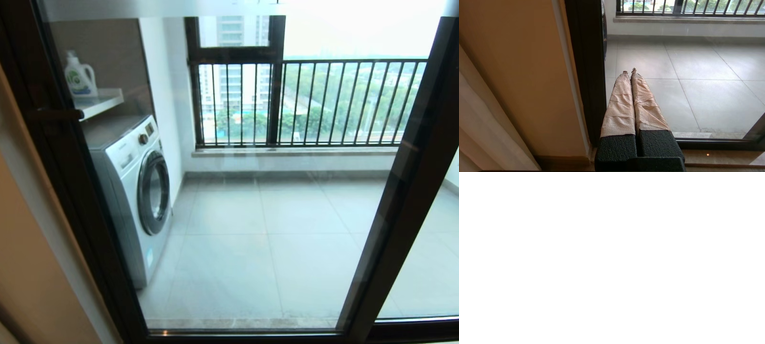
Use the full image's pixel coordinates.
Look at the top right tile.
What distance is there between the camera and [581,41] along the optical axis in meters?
0.446

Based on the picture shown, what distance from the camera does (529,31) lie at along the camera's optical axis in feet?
1.086

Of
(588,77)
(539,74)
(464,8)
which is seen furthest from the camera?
(588,77)

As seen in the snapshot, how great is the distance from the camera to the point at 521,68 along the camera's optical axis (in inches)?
14.81

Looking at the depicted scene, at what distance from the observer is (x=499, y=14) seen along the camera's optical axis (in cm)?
30.0

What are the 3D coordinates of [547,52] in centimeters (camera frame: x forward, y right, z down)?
(36.6, -14.3, -7.4)

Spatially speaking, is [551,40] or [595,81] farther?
[595,81]

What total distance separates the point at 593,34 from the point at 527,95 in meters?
0.233

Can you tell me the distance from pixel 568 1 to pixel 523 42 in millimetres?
136

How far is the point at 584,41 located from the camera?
450mm

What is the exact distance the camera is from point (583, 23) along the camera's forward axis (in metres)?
0.419

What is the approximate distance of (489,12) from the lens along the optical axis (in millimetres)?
296

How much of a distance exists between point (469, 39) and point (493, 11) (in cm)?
7.7

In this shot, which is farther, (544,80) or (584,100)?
(584,100)

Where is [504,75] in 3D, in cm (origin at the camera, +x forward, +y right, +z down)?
(37.8, -24.4, -2.3)

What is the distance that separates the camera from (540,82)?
0.410m

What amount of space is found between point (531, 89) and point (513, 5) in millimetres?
197

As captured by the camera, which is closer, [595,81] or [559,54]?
[559,54]

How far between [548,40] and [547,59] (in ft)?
0.150

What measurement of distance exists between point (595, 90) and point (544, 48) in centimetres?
25.7

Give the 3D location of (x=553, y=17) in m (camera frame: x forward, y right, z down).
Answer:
(0.326, -0.115, -0.134)

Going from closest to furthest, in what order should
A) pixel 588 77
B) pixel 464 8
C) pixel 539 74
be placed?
pixel 464 8 < pixel 539 74 < pixel 588 77

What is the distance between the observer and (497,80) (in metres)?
0.381
